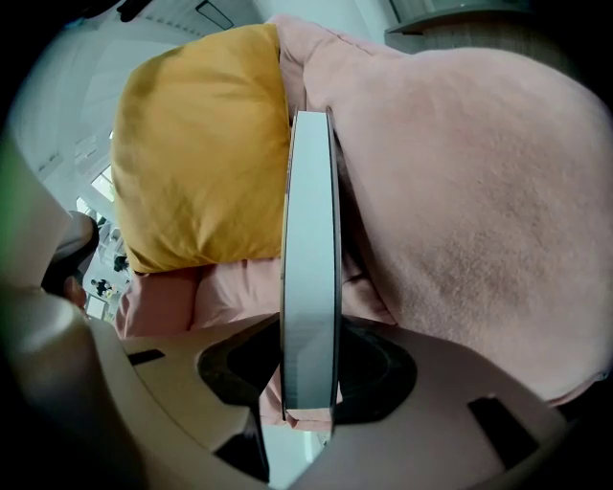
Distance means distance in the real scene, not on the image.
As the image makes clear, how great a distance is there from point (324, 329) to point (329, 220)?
6.5cm

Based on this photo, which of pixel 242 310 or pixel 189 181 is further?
pixel 242 310

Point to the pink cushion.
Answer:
[479,192]

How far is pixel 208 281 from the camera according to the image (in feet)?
0.88

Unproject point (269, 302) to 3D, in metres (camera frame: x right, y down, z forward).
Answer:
(-0.070, 0.104, 0.242)

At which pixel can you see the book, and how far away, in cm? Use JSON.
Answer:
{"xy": [308, 240], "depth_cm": 8.7}

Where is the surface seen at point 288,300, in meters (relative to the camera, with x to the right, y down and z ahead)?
(-0.011, 0.032, 0.079)

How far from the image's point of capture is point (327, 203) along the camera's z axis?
9.2 cm

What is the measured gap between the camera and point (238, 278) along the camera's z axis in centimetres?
26.6

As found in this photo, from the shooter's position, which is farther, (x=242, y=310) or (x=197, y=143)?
(x=242, y=310)

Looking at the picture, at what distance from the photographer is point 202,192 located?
16.4cm

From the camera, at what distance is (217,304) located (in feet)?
0.82

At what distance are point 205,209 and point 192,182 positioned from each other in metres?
0.04

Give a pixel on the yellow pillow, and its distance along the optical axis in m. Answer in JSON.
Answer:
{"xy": [202, 144], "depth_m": 0.143}

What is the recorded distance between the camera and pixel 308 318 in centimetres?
7.6

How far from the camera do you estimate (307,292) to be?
8.0 centimetres

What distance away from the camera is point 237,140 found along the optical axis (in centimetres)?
15.7

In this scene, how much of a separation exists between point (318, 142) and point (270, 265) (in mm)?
221

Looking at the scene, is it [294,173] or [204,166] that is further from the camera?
[204,166]

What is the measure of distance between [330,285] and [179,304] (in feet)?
1.07
